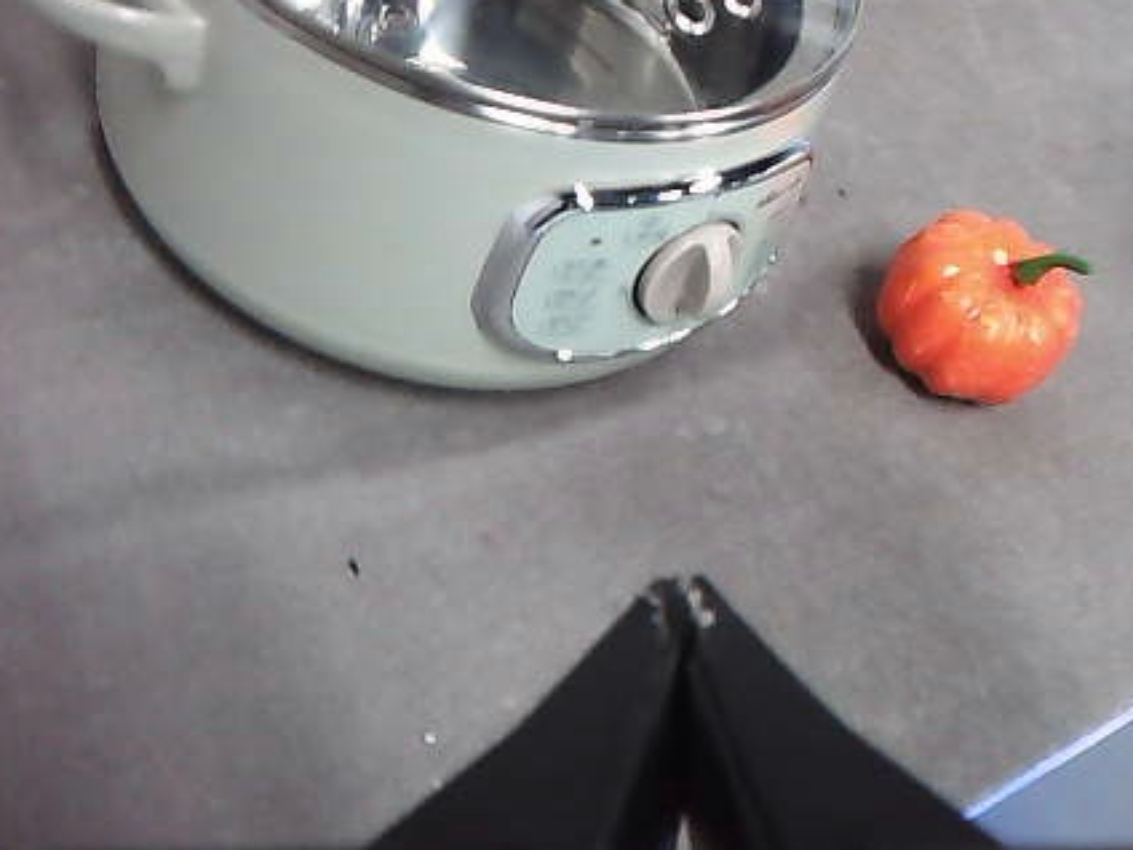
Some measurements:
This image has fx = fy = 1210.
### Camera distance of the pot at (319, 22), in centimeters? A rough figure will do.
31

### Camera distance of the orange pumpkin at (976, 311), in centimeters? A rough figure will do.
47

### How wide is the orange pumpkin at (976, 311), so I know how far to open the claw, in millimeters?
78

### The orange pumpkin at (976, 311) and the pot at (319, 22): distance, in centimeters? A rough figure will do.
27

